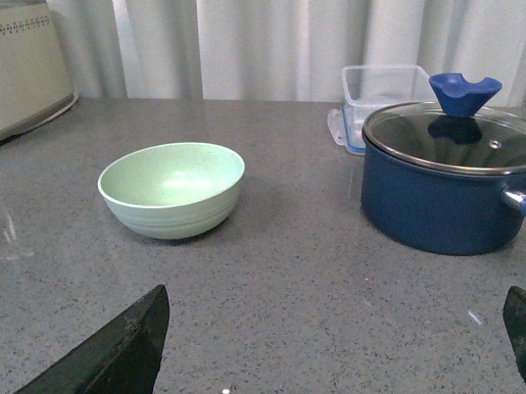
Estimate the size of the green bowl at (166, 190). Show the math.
Actual span ≈ 12.2 cm
Opposite edges: (99, 190), (239, 190)
Apparent span = 239 - 99 = 140 px
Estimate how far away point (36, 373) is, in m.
0.26
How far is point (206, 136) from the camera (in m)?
0.62
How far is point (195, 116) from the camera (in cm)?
69.4
